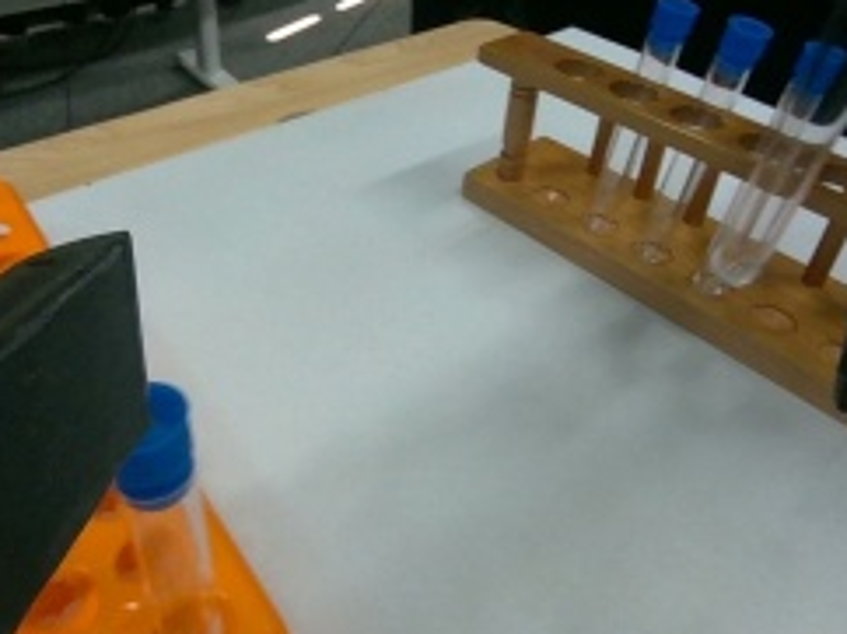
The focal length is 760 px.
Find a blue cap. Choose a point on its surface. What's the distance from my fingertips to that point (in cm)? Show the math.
Where the fingertips would meet: at (485, 289), depth ≈ 11.4 cm
Blue cap: at (155, 474), depth ≈ 13.2 cm
Ahead = object depth − fingertip depth = 13.2 − 11.4 = 1.8 cm
Right of the fingertips ≈ -5.6 cm
Down from the fingertips ≈ 3.4 cm
Distance = √(ahead² + right² + down²) = √(1.8² + (-5.6)² + 3.4²) = 6.8 cm
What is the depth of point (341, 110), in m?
0.48
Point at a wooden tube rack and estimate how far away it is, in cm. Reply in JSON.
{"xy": [778, 320], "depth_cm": 32.1}
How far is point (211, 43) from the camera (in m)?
1.81
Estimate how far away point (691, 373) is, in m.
0.31
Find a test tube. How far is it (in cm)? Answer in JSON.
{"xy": [673, 15], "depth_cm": 29.9}
